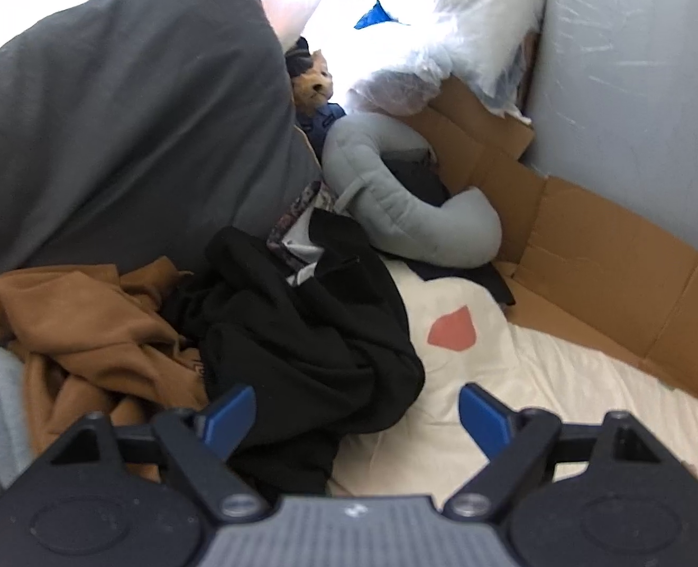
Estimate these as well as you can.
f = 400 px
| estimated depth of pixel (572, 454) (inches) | 3.2 |
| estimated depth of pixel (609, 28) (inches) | 16.0 |
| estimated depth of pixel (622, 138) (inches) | 18.7 |
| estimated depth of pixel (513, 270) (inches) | 27.3 |
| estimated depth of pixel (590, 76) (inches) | 18.4 |
